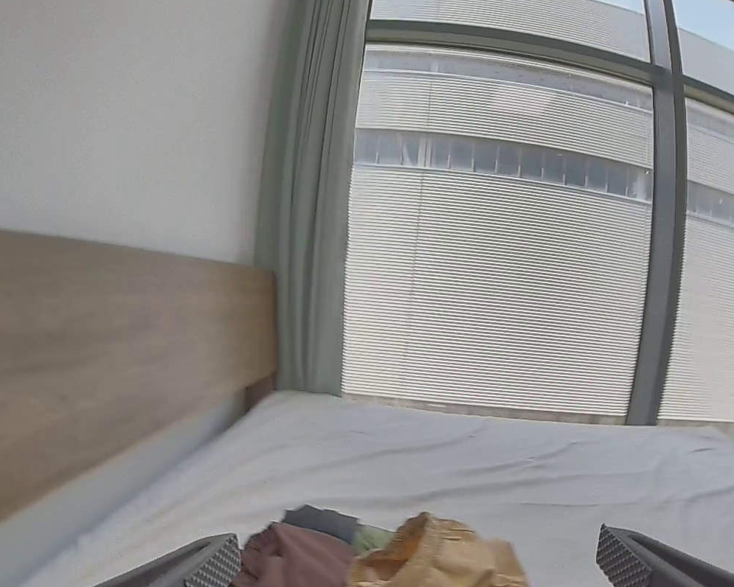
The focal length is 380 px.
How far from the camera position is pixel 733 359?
4.265ft

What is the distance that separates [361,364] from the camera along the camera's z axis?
1593 mm

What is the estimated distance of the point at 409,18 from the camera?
5.326ft

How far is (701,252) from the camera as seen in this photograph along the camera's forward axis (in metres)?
1.351

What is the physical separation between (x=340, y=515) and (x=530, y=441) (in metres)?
0.791

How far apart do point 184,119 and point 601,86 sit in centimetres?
176.5

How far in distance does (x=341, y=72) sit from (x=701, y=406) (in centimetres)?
214.5

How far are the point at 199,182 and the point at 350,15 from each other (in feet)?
3.252

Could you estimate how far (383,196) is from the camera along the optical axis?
1623mm

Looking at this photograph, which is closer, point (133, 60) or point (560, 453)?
point (133, 60)

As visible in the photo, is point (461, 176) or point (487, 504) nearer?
point (487, 504)

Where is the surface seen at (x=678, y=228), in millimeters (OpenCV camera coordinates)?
(1319, -323, 1330)

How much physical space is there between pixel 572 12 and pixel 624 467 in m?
2.058

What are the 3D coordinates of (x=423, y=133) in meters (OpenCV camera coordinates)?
(0.235, -0.700, 1.614)

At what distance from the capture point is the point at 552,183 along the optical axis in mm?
1543

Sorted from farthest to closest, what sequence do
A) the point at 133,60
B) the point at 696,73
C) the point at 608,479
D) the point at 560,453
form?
the point at 696,73 → the point at 560,453 → the point at 608,479 → the point at 133,60

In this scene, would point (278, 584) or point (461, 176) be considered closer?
point (278, 584)

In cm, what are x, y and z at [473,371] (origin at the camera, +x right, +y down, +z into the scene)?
(45.1, 32.5, 155.2)

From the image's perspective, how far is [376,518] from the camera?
0.657m

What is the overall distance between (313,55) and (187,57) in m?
0.692

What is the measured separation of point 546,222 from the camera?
1541 mm

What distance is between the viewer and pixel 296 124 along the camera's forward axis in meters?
1.462

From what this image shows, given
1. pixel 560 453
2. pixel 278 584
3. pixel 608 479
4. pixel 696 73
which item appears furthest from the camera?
pixel 696 73
